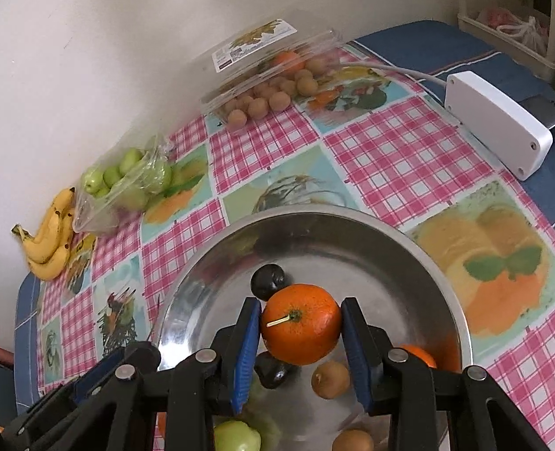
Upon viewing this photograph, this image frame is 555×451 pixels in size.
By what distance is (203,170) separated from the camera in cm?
31.7

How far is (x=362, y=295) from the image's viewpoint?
178mm

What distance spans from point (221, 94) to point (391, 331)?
10.61 inches

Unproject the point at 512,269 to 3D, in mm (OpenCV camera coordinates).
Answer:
(168, 30, 137)

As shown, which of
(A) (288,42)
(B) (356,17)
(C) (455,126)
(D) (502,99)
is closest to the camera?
(D) (502,99)

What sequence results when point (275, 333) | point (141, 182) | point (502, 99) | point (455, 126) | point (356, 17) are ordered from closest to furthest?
point (275, 333)
point (502, 99)
point (455, 126)
point (141, 182)
point (356, 17)

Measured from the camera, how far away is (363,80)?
0.289 meters

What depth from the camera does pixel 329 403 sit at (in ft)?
0.500

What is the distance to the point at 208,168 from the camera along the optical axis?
313 millimetres

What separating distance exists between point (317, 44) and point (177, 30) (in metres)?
0.209

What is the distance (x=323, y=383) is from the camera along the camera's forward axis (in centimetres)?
14.2

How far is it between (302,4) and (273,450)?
1.687 feet

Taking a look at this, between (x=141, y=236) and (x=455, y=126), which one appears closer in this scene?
(x=455, y=126)

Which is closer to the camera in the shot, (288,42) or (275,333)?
(275,333)

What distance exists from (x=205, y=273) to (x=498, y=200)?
250 mm

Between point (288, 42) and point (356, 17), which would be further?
point (356, 17)

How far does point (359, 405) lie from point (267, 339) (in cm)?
9.7

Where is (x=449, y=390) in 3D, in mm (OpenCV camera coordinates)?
(51, 50, 58)

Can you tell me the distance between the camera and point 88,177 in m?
0.341

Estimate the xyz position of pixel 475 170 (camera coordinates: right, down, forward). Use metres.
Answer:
(0.167, -0.049, 0.182)

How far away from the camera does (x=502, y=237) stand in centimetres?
15.0

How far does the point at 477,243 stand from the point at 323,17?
0.376 m

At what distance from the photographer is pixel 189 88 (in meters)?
0.362
